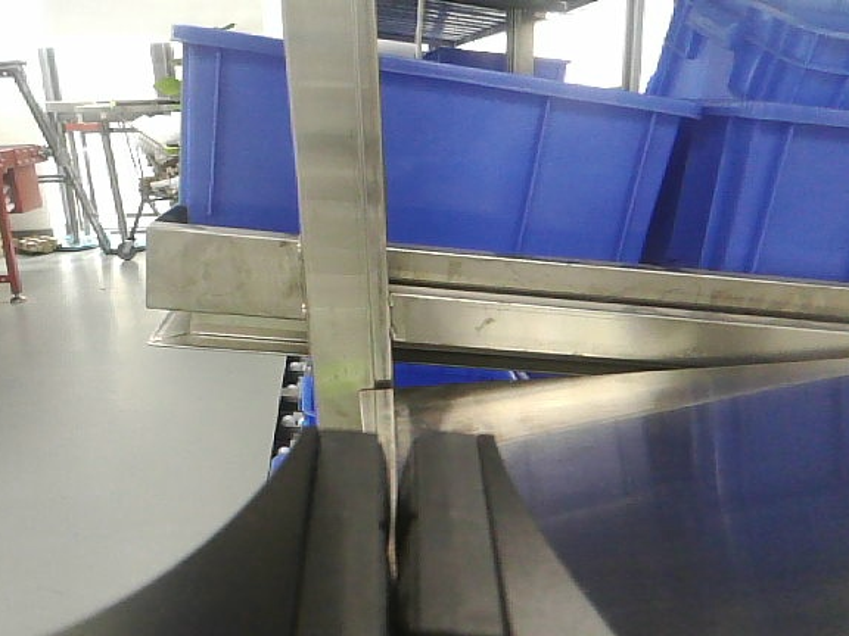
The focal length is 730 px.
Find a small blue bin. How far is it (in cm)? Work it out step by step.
Location: (768, 205)
Opposite edges: (753, 273), (769, 103)
Size in the image = sqrt((769 - 753)^2 + (273 - 103)^2) = 171 px
Physical size: about 14.2 cm
Depth = focal length * physical size / size in the image = 730 * 14.2 / 171 = 60.6 cm
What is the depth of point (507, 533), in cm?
8.9
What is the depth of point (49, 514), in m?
1.555
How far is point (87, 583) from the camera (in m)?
1.316
